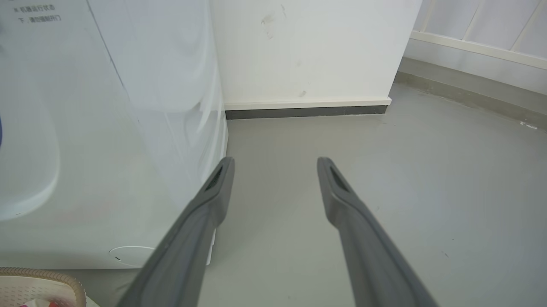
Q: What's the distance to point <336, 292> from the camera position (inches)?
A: I'd estimate 16.6 inches.
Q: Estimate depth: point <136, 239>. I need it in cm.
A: Maybe 33.9 centimeters.
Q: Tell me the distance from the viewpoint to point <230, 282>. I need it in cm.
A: Around 43.7 centimeters.
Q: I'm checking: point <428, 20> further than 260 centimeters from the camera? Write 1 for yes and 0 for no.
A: 0
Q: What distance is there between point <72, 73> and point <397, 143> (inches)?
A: Approximately 34.8 inches.
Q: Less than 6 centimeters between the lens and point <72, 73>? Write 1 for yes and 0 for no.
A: 0
